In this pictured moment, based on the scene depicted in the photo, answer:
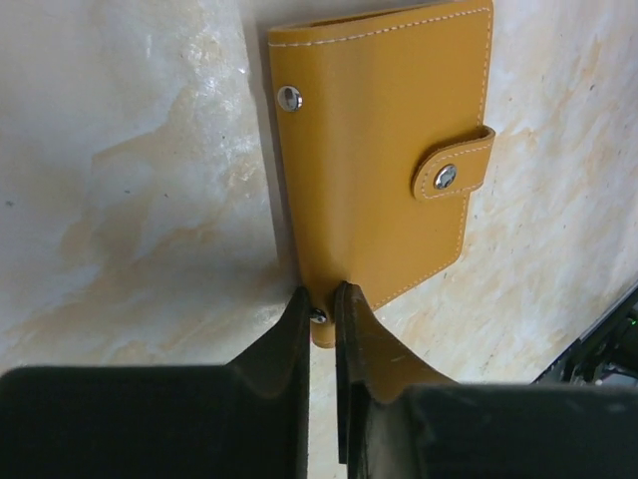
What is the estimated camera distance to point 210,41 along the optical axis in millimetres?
102

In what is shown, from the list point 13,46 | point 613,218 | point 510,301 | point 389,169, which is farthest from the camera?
point 613,218

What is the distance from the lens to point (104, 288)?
11.1 cm

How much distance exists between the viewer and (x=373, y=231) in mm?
143

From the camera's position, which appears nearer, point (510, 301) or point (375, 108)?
point (375, 108)

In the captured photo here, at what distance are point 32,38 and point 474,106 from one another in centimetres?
12.5

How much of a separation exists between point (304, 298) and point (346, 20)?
0.258 feet

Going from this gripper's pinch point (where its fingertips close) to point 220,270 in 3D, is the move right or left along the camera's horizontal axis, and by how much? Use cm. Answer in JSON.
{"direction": "left", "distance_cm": 3.3}

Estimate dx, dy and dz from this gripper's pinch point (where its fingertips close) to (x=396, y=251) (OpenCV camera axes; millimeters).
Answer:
(24, -15, 7)

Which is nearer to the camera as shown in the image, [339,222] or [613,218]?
[339,222]

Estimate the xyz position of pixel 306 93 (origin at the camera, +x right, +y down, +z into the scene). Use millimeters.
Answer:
(-3, -37, 108)

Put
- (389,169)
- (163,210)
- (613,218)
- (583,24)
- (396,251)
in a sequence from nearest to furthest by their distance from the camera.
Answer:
(163,210) → (389,169) → (396,251) → (583,24) → (613,218)

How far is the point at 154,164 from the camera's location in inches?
4.15

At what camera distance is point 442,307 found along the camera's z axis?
8.74 inches

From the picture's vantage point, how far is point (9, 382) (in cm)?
3.4

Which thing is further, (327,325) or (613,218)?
(613,218)

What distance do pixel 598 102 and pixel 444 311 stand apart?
14.6 cm

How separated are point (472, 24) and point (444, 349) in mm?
173

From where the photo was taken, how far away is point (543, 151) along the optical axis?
0.219 meters

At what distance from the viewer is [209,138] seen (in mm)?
111

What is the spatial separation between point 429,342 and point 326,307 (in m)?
0.103

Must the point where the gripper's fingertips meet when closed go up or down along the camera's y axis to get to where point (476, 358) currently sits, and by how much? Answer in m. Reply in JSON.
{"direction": "down", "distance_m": 0.058}

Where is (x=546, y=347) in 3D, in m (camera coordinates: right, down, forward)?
(0.196, 0.093, 0.363)

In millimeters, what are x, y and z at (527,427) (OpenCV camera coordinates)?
(16, 14, 32)

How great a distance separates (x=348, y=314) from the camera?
12.2 centimetres

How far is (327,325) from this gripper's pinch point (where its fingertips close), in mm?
12
